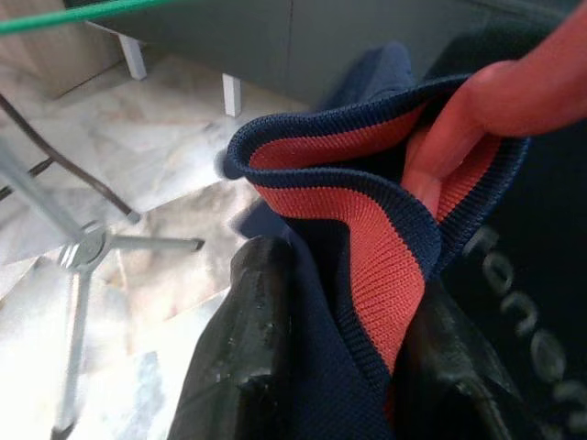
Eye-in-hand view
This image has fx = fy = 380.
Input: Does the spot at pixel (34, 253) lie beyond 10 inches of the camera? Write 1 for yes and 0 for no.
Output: 1
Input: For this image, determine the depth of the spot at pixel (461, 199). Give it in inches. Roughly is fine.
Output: Roughly 3 inches.
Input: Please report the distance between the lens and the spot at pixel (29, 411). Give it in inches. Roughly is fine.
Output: Estimated at 27 inches.
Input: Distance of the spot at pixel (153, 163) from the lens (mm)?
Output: I'd estimate 1056 millimeters.
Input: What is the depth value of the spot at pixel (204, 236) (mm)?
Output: About 922 millimeters from the camera.
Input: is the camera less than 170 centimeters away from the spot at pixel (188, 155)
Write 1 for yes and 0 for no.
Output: 1
